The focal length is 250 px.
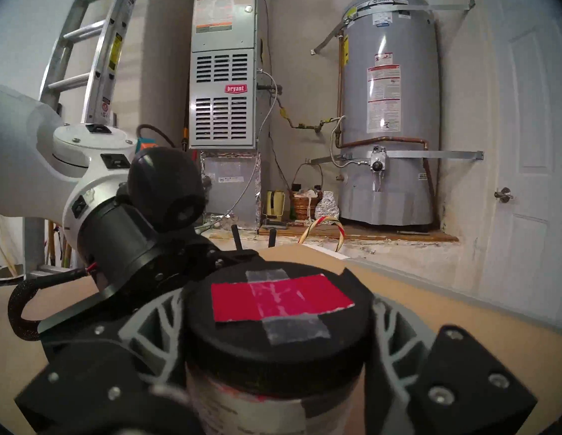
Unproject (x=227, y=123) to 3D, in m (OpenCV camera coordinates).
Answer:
(-0.276, -0.493, 1.240)

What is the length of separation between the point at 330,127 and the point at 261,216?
87.6 centimetres

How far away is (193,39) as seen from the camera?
119.4 centimetres

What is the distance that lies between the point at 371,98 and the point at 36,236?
1.988 meters

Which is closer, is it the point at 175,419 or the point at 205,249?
the point at 175,419

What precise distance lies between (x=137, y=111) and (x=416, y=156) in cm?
153.0

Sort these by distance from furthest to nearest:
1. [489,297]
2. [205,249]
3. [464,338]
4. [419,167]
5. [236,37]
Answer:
1. [419,167]
2. [236,37]
3. [489,297]
4. [205,249]
5. [464,338]

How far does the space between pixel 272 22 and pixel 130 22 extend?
115.4cm

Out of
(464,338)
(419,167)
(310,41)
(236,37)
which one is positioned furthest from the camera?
(310,41)

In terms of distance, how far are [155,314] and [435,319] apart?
9.53 inches

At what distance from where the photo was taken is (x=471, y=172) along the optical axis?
47.64 inches

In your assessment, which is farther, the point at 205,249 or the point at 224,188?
the point at 224,188

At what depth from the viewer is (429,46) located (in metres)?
1.289

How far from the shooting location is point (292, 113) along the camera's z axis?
185.9cm

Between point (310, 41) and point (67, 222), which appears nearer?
point (67, 222)

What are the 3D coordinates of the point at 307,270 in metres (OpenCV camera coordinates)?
(0.014, 0.027, 0.122)

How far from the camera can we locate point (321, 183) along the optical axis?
175.7 centimetres

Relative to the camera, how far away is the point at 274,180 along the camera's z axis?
184.3cm

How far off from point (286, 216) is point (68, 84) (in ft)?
4.639

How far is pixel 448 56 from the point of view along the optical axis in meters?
1.315

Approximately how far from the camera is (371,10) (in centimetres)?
126.8

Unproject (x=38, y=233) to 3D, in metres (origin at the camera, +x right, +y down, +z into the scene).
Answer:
(-1.272, 0.079, 1.044)

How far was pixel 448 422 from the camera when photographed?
1.66 inches
